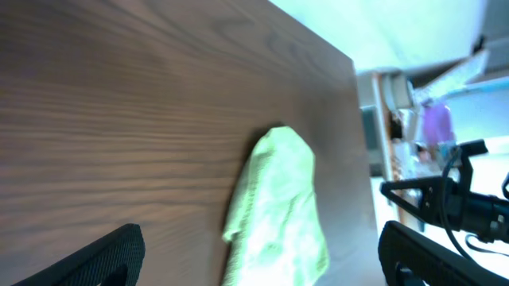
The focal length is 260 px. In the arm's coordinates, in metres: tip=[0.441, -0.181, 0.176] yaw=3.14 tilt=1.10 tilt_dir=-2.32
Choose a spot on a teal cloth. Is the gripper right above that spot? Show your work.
Teal cloth: at (278, 257)
Spot straight below the gripper: (67, 220)
Gap right in the picture ≈ 0.288 m
Gap up in the picture ≈ -0.060 m
Picture right, in the arm's axes = (cos(yaw), sin(yaw)) = (cos(3.14), sin(3.14)) = (-1.000, 0.002)
Picture up, in the arm's axes = (-sin(yaw), cos(yaw)) = (-0.002, -1.000)
Move = gap right × picture right + gap up × picture up = 0.288 × (-1.000, 0.002) + (-0.060) × (-0.002, -1.000) = (-0.288, 0.061) m
New position = tip + move = (0.441, -0.181) + (-0.288, 0.061) = (0.153, -0.120) m
Distance to move = √((-0.288)² + 0.061²) = 0.294 m
Lined up (within 0.02 m)? 0.294 ≥ 0.02, so no
